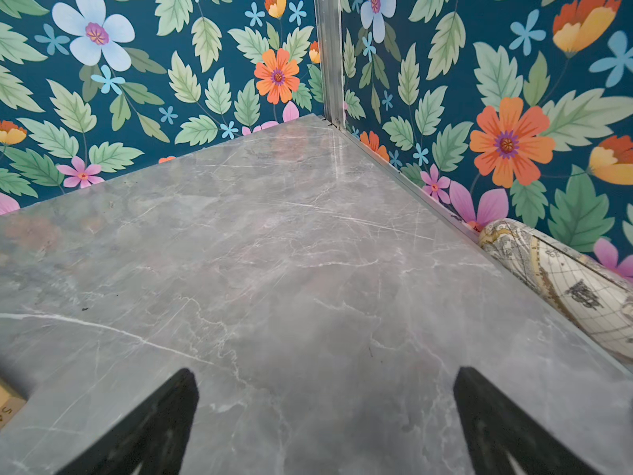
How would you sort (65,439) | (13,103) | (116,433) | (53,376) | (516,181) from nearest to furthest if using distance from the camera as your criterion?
(116,433) → (65,439) → (53,376) → (516,181) → (13,103)

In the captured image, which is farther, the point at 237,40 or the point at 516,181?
the point at 237,40

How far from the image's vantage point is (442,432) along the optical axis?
17.9cm

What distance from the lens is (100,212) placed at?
387mm

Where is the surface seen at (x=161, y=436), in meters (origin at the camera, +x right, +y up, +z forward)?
(-0.045, -0.053, 0.076)

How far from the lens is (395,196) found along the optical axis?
1.136 ft

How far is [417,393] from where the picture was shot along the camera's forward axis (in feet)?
0.641

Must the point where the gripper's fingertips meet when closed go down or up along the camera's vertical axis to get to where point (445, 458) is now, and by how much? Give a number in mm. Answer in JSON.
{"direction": "down", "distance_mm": 79}

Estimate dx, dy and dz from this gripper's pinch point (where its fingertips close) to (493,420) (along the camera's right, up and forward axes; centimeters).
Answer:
(5.0, 0.2, -2.1)

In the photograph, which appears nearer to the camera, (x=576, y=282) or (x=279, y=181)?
(x=576, y=282)

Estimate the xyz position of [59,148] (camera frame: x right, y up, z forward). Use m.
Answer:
(-0.407, 0.131, 0.410)

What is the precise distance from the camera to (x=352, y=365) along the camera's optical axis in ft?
0.697

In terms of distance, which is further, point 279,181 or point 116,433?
point 279,181

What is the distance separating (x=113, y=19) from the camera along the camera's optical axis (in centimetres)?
36.2

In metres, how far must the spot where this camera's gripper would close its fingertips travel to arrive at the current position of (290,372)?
0.129

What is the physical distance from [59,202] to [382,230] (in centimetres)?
50.3

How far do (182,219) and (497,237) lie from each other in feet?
1.241

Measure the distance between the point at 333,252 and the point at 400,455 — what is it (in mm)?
169

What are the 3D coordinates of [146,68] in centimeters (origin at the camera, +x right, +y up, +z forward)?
(-26.5, 24.5, 40.5)

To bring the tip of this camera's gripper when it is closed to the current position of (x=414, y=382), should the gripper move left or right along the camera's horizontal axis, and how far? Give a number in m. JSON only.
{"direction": "right", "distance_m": 0.074}

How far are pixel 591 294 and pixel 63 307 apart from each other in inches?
19.61

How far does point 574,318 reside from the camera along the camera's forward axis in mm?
233

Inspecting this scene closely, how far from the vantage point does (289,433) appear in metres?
0.186

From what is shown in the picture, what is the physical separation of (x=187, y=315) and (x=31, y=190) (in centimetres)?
40.4

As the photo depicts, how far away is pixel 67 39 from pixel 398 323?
0.535m

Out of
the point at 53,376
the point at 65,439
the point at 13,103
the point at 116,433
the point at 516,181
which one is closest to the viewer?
the point at 116,433

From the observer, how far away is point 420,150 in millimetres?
396
